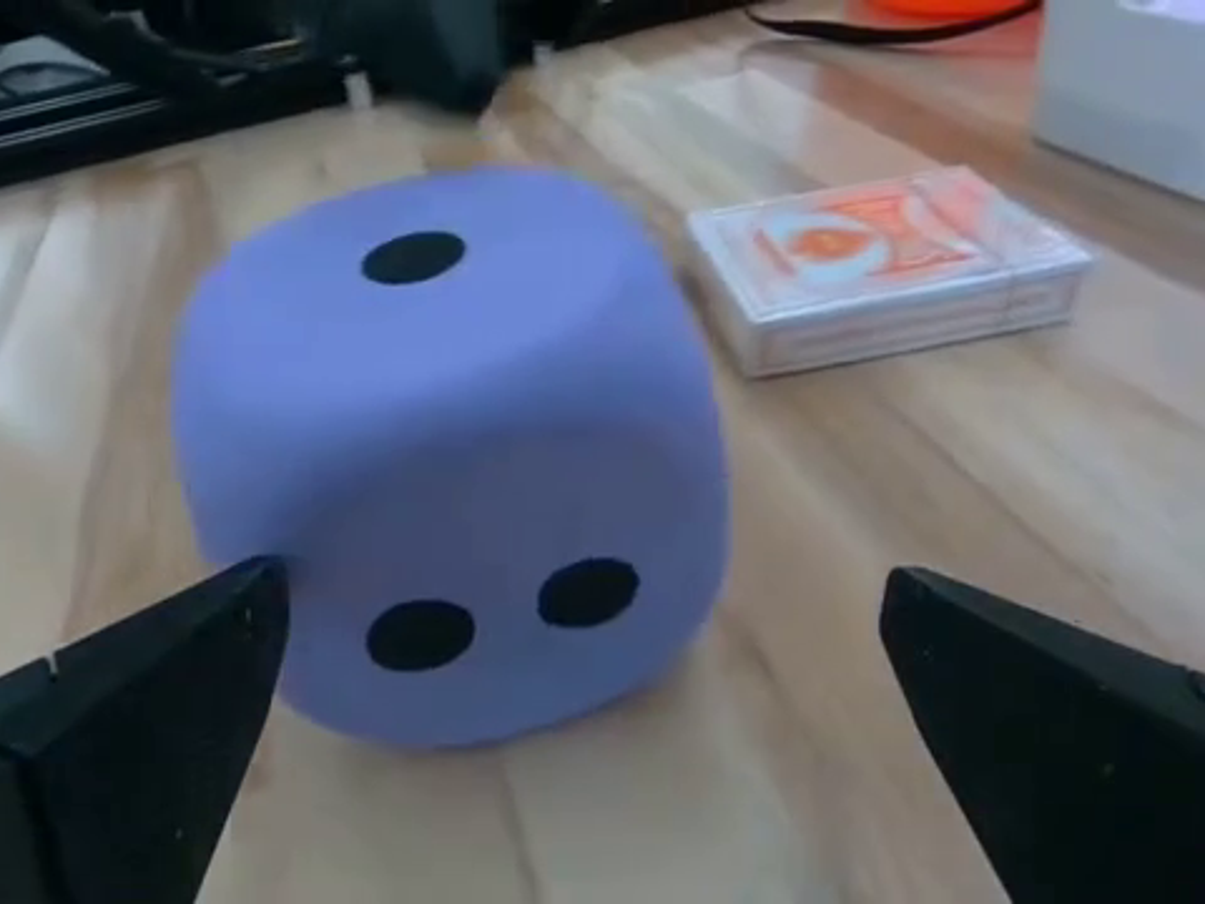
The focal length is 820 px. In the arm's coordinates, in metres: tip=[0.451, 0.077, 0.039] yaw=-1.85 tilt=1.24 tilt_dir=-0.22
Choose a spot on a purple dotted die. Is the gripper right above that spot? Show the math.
Purple dotted die: pixel (448, 413)
Where the gripper would land: (625, 794)
Error right in the image ≈ -0.014 m
Error up in the image ≈ 0.010 m
Image right, in the arm's axes = (cos(yaw), sin(yaw)) = (cos(-1.85), sin(-1.85)) = (-0.276, -0.961)
Image up, in the arm's axes = (-sin(yaw), cos(yaw)) = (0.961, -0.276)
Move = error right × image right + error up × image up = -0.014 × (-0.276, -0.961) + 0.010 × (0.961, -0.276) = (0.013, 0.011) m
Goal = tip + move = (0.451, 0.077) + (0.013, 0.011) = (0.464, 0.088) m
Distance to move = √(0.013² + 0.011²) = 0.017 m
Lined up (within 0.02 m)? 0.017 < 0.02, so yes
